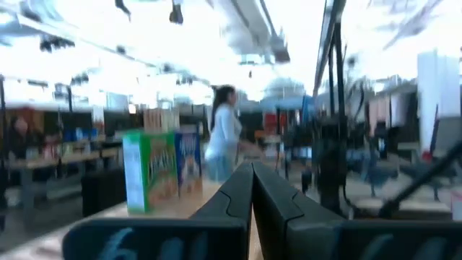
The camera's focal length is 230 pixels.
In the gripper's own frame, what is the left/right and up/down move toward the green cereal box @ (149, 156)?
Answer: Shift 5.4 inches left and 3.9 inches down.
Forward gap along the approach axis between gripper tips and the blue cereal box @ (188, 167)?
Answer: About 11.8 inches, forward only.
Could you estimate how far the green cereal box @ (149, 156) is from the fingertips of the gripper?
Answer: About 11.0 inches.
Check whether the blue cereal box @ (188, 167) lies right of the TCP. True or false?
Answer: False
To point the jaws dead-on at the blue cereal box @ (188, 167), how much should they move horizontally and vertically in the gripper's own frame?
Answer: Shift 3.7 inches left and 6.3 inches down.
